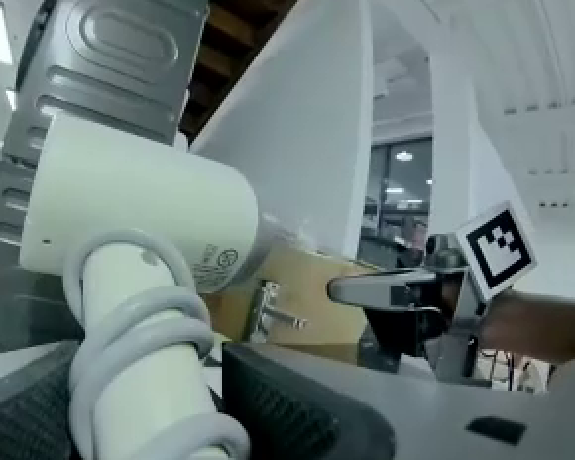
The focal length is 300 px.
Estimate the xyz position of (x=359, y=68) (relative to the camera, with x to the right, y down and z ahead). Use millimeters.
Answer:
(400, -766, 1442)

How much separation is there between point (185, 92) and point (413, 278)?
827mm

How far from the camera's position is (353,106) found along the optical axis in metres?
1.442

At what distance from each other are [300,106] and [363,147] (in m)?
0.506

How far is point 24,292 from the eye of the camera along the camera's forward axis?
1.840 ft

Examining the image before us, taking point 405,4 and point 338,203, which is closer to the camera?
point 338,203

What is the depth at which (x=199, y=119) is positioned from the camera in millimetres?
2226

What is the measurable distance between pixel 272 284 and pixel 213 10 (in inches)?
69.77

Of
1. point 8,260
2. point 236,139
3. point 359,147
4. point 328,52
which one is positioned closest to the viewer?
point 8,260

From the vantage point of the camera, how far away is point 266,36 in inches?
70.66

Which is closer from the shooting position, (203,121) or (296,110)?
(296,110)

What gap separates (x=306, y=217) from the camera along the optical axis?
1531 mm

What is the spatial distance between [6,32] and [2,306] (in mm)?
2949

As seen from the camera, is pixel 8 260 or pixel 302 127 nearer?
pixel 8 260

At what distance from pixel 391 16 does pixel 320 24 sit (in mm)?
578

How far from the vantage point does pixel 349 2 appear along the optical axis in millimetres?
1518

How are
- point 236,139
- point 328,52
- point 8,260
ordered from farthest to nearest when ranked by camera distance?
point 236,139 > point 328,52 > point 8,260

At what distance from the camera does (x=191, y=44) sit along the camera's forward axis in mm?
838

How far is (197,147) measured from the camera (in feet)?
8.497

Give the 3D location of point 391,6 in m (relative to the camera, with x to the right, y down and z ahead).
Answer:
(0.764, -1.324, 1.703)

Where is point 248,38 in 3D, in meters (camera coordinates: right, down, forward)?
(-0.168, -1.266, 1.799)

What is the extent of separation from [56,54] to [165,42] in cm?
34.6

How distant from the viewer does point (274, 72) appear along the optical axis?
76.63 inches
